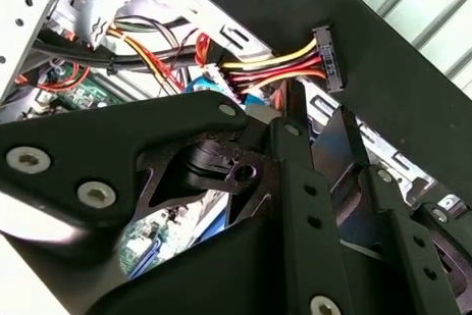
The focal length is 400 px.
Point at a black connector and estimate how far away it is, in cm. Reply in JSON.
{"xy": [322, 33], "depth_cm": 14.0}
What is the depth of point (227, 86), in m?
0.165
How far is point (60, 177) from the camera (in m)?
0.067
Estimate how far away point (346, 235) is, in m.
0.119
